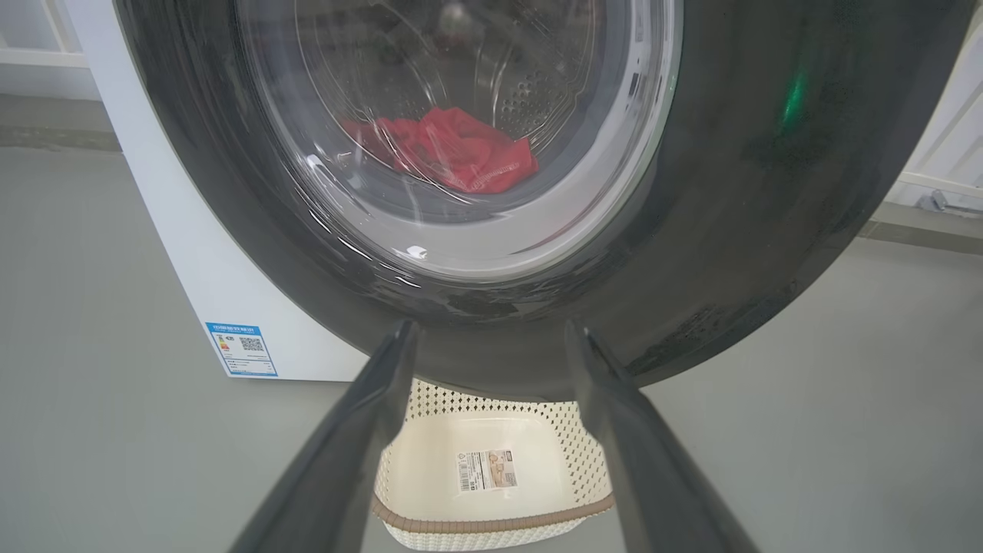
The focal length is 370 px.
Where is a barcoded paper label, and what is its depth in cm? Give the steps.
Pixel: (486, 469)
Edges: (457, 473), (514, 467)
Size in pixels = √((514 − 457)² + (473 − 467)²) = 57 px
Actual size ≈ 8.1 cm
Distance = focal length × actual size / size in pixels = 370 × 8.1 / 57 = 52.6 cm
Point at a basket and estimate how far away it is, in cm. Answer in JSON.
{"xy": [455, 504], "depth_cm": 48.7}
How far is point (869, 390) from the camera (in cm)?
75.4
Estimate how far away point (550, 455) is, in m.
0.555
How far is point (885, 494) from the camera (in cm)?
57.6
